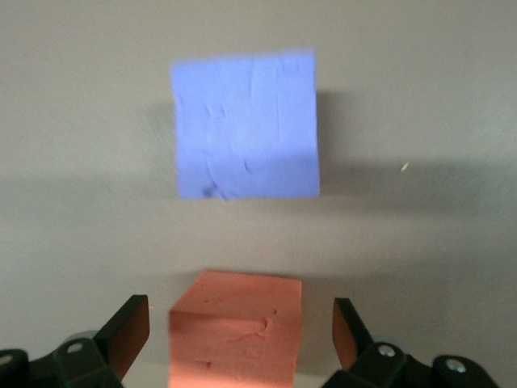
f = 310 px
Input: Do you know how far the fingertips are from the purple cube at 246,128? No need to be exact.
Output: Approximately 10 cm
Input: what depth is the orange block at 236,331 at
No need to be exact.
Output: Approximately 14 cm
